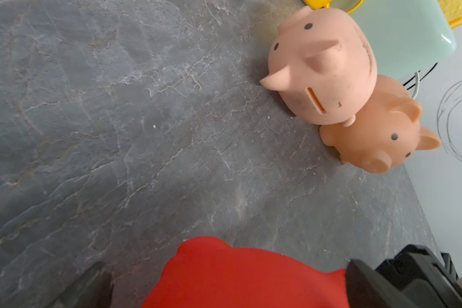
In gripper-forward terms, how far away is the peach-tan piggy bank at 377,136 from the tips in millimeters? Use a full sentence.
The forward offset of the peach-tan piggy bank at 377,136 from the gripper's fingertips along the approach axis is 188mm.
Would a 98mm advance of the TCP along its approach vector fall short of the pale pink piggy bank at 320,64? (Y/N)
Y
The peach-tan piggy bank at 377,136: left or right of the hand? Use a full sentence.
Relative to the gripper, the peach-tan piggy bank at 377,136 is on the right.
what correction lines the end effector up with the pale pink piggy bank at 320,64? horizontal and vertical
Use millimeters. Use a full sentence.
Pointing the fingers straight at the pale pink piggy bank at 320,64 calls for a shift of 83mm to the right and 23mm up.
